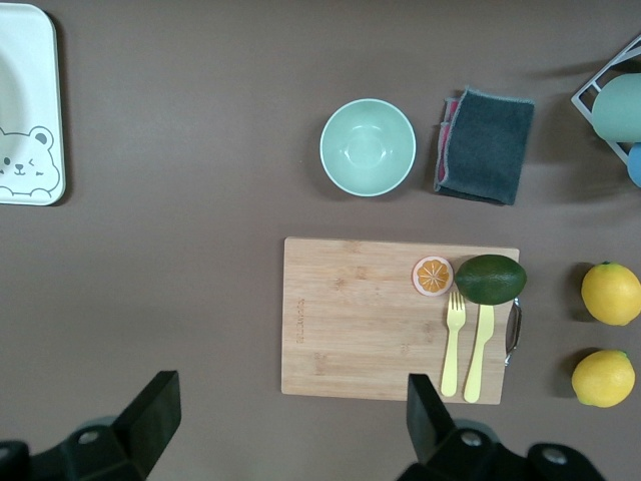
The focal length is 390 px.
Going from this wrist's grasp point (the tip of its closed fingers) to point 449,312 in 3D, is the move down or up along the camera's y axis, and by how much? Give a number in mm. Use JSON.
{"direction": "down", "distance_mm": 39}

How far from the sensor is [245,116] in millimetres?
535

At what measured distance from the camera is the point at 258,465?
2.011ft

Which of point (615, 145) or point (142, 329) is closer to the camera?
point (615, 145)

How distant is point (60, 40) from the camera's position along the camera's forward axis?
0.531m

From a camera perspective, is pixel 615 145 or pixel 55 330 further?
pixel 55 330

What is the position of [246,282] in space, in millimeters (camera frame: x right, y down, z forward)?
(-112, 59, 570)

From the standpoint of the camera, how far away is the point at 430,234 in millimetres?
548

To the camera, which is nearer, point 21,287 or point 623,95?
point 623,95

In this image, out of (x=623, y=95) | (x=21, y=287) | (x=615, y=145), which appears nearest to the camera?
(x=623, y=95)

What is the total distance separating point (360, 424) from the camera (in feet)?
1.952

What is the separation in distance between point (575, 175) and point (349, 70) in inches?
13.48

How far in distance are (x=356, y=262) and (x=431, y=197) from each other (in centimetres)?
13.8

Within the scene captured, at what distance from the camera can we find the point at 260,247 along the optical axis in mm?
561

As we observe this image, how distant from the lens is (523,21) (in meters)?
0.504

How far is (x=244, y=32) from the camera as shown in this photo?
0.520 m

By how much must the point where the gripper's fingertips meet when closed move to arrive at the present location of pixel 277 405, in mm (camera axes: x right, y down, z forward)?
(-59, 192, 432)

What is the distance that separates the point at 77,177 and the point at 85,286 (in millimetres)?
161

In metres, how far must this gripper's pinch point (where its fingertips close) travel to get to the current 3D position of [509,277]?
0.399

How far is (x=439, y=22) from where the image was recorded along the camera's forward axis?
50.8cm

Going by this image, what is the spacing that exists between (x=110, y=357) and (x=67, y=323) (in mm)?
84

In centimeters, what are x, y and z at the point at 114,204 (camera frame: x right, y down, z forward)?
(-30.4, -5.4, 56.1)

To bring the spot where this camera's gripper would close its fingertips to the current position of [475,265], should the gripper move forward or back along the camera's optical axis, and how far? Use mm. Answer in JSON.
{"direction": "forward", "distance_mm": 334}

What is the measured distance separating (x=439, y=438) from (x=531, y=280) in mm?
512

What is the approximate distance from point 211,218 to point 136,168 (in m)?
0.129

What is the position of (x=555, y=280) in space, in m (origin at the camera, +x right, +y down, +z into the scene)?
(0.332, 0.054, 0.550)

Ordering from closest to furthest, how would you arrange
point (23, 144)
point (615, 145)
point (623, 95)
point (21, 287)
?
point (623, 95) < point (615, 145) < point (23, 144) < point (21, 287)
